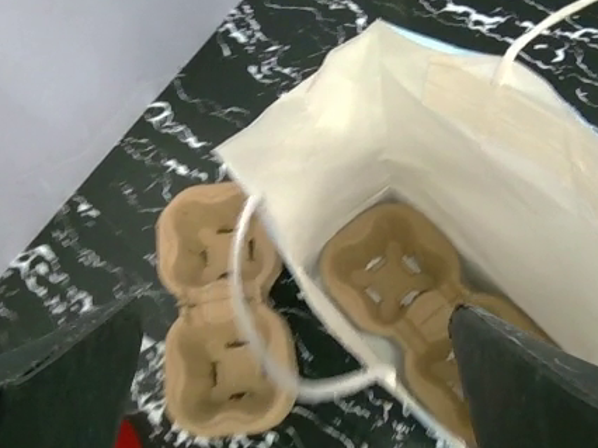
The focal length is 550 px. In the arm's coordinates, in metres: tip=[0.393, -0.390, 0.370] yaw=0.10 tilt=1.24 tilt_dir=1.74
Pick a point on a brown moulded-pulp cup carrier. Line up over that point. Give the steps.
Brown moulded-pulp cup carrier: at (221, 395)
Spot straight below the gripper: (377, 411)
Error right in the picture ≈ -0.132 m
Error up in the picture ≈ 0.012 m
Picture right, in the arm's axes = (cos(yaw), sin(yaw)) = (cos(0.10), sin(0.10)) = (0.995, 0.100)
Picture up, in the arm's axes = (-sin(yaw), cos(yaw)) = (-0.100, 0.995)
Move = error right × picture right + error up × picture up = -0.132 × (0.995, 0.100) + 0.012 × (-0.100, 0.995) = (-0.133, -0.001) m
Goal = tip + move = (0.393, -0.390) + (-0.133, -0.001) = (0.260, -0.391) m
Distance to move = √((-0.133)² + (-0.001)²) = 0.133 m
Already lined up (within 0.02 m)? 0.133 ≥ 0.02, so no
